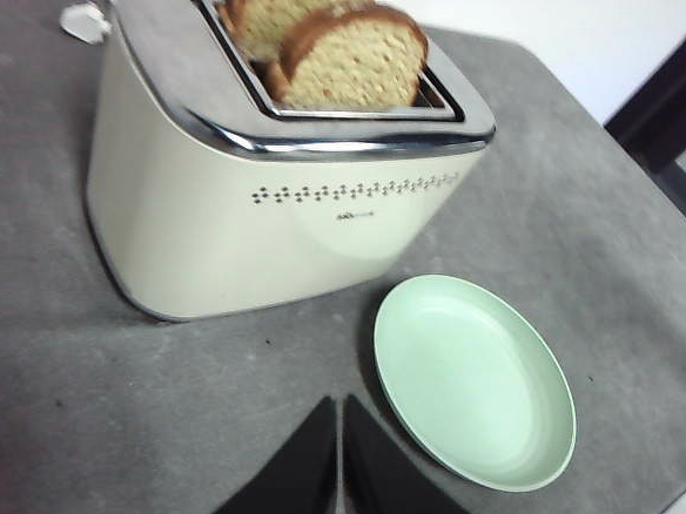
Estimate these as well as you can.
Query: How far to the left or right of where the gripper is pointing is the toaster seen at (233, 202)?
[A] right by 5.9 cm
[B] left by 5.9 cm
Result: B
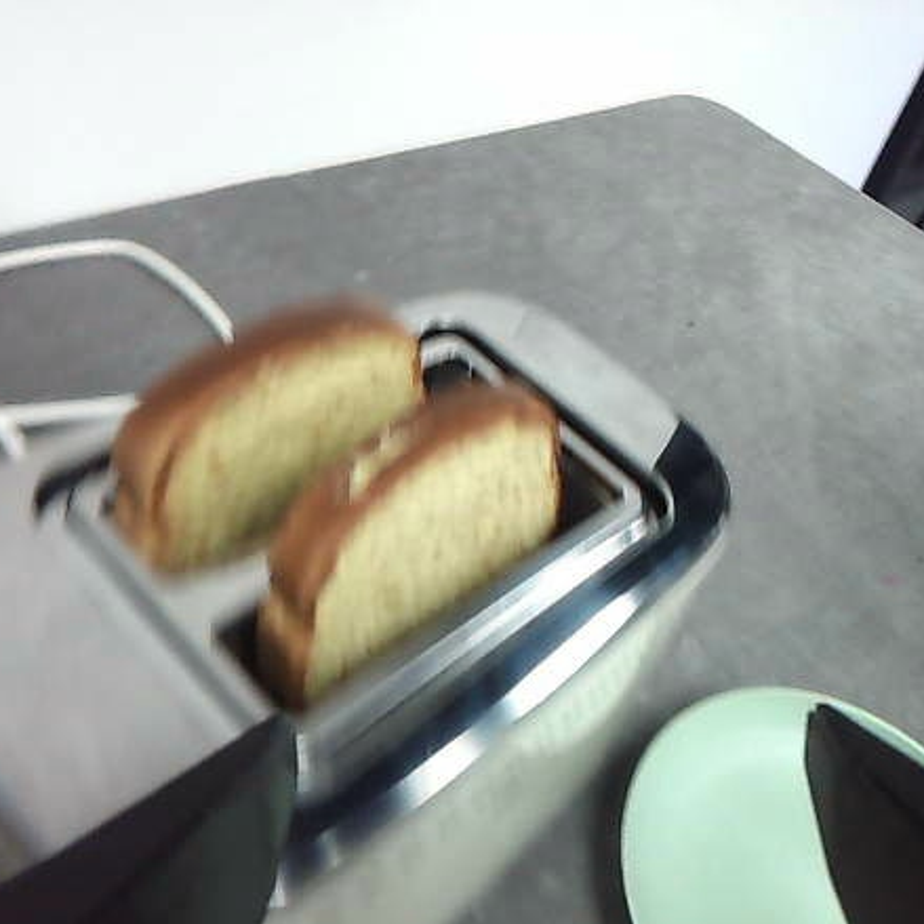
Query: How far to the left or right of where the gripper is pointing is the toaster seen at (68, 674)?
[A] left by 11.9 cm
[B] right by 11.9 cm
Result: A
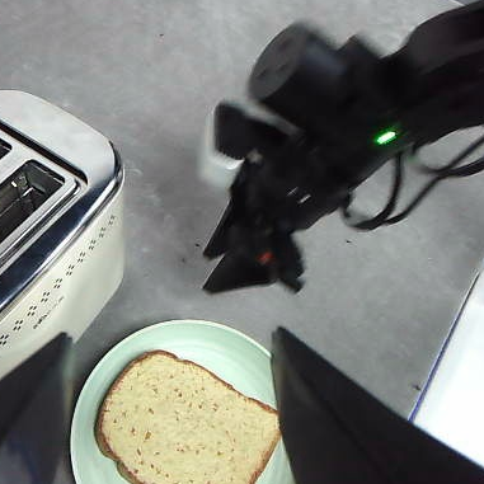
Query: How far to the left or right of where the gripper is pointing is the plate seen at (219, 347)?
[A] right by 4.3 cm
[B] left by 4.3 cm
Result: A
